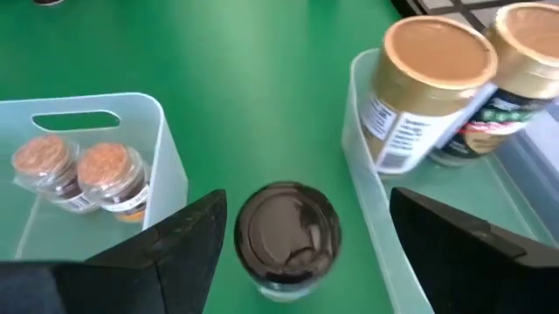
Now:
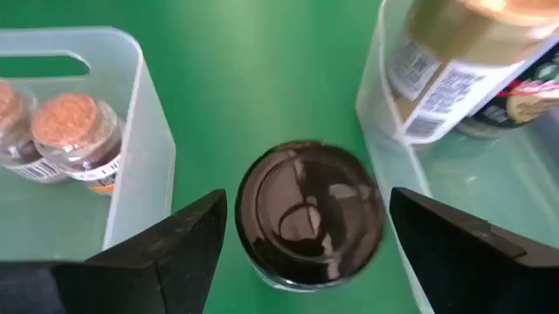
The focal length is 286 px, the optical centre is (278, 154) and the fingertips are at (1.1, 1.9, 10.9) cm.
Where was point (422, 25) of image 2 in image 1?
[379, 86]
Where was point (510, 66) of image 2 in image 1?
[449, 116]
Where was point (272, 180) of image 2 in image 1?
[263, 209]
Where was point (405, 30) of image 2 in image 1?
[370, 87]
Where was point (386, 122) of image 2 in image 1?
[363, 156]
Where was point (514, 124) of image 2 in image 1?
[476, 155]
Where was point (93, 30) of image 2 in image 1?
[124, 94]
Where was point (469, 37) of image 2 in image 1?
[413, 96]
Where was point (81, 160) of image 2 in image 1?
[113, 196]
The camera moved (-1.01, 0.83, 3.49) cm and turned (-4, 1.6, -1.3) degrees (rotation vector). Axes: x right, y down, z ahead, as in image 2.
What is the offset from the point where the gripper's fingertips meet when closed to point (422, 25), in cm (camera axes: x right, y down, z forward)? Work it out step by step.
In image 1: (379, 86)
Lens distortion: small
Corrected for the turn = (379, 86) rotated by (4, -1.6, 1.3) degrees = (374, 68)
Disparity in x = 374 - 422 = -48 px
Pixels from centre = 374 - 278 = 96 px
Depth = (focal length * move right - pixels from centre * move ahead) / disparity = (286 * (-1.01) - 96 * 3.49) / (-48) = (-288.86 - 335.04) / (-48) = -623.9 / (-48) = 13.0 cm
Right of the camera = (x - centre x) * depth / focal length = (422 - 278) * 13.0 / 286 = 6.5 cm
Down from the camera = (y - centre y) * depth / focal length = (25 - 154) * 13.0 / 286 = -5.9 cm
Offset = (right, down, depth) - fingertips = (6.5, -5.9, 13.0) - (1.1, 1.9, 10.9) = (5.4, -7.8, 2.1) cm
Is that point where the fingertips would close? no
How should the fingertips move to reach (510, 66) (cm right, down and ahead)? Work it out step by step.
In image 1: (449, 116)
Lens distortion: small
Corrected for the turn = (449, 116) rotated by (4, -1.6, 1.3) degrees = (441, 100)
Disparity in x = 441 - 510 = -69 px
Pixels from centre = 441 - 278 = 163 px
Depth = (focal length * move right - pixels from centre * move ahead) / disparity = (286 * (-1.01) - 163 * 3.49) / (-69) = (-288.86 - 568.87) / (-69) = -857.73 / (-69) = 12.4 cm
Right of the camera ≈ 10.2 cm
Down from the camera ≈ -3.9 cm
Offset = (right, down, depth) - fingertips = (10.2, -3.9, 12.4) - (1.1, 1.9, 10.9) = (9.1, -5.8, 1.5) cm
Is that point where the fingertips would close? no
